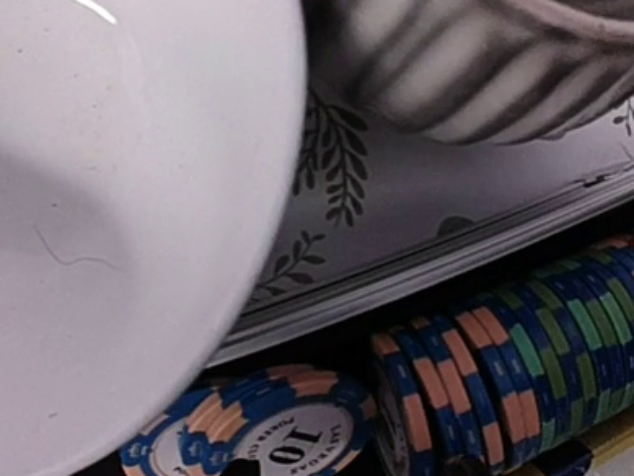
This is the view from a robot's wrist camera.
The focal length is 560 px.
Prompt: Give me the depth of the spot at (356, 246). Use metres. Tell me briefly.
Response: 0.134 meters, roughly.

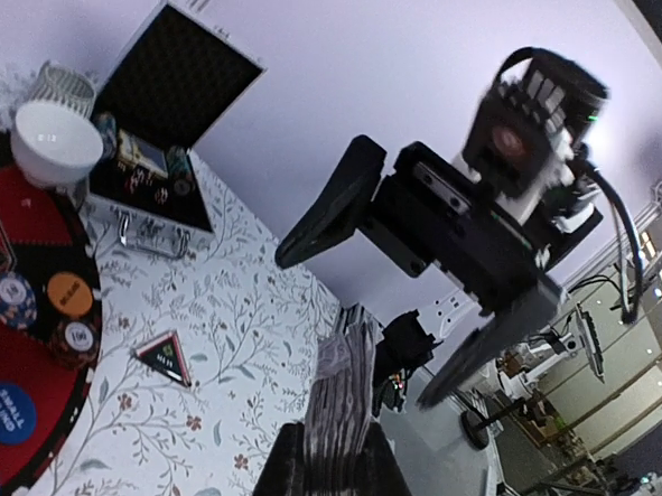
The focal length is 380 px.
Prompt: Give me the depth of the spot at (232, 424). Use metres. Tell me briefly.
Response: 0.365 meters, roughly.

